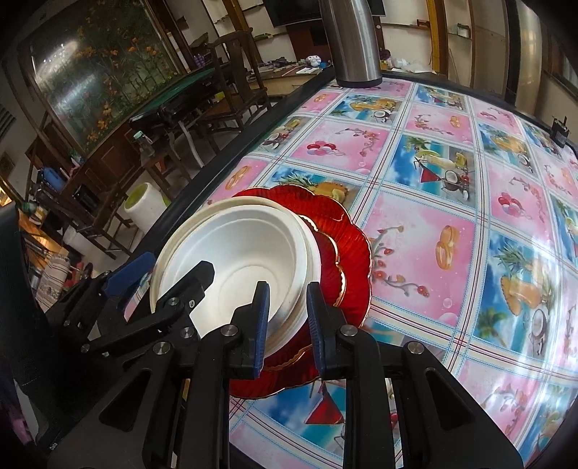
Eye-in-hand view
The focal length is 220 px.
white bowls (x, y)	column 246, row 249
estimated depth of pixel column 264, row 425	144 mm
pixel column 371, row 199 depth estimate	247 mm
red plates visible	Y
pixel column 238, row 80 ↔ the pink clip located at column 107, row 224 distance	Not in frame
